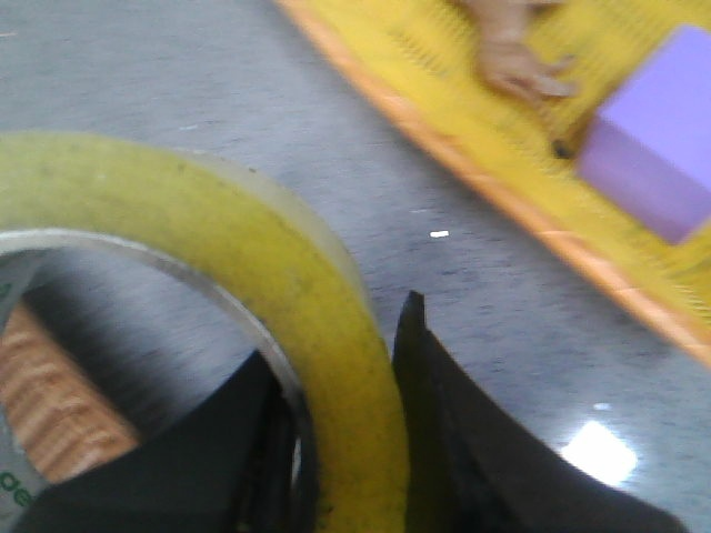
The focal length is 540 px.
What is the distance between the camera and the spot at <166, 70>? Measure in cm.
~37.9 centimeters
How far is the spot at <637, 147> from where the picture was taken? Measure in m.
~0.235 meters
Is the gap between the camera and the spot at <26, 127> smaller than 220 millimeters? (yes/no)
No
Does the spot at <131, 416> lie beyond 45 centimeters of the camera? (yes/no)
No
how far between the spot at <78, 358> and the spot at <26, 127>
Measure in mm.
~175 millimeters
